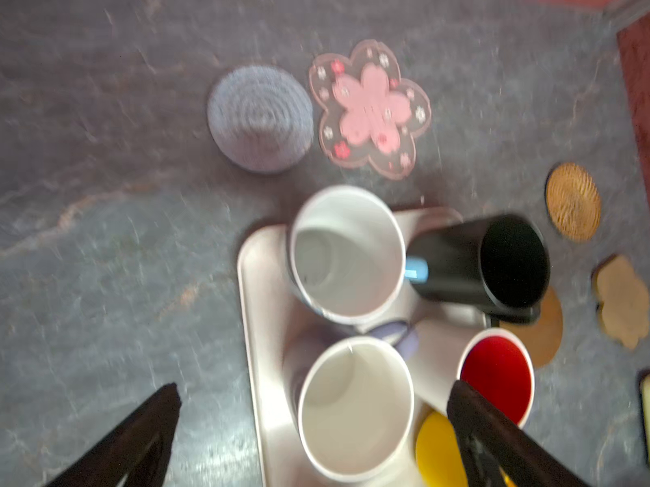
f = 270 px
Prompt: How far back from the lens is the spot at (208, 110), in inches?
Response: Around 10.0in.

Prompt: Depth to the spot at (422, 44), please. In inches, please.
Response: Around 14.0in.

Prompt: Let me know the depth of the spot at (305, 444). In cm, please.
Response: Approximately 17.5cm.

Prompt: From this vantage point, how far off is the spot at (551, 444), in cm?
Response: 36.2cm or so.

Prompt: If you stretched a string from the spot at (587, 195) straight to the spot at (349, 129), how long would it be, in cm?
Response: Roughly 38.7cm.

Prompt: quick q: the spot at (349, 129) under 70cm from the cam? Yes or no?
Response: yes

